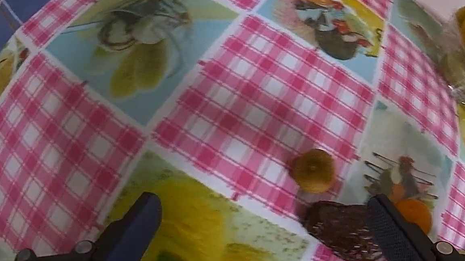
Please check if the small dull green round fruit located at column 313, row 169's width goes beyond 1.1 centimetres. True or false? true
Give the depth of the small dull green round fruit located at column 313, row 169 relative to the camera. about 13.6 centimetres
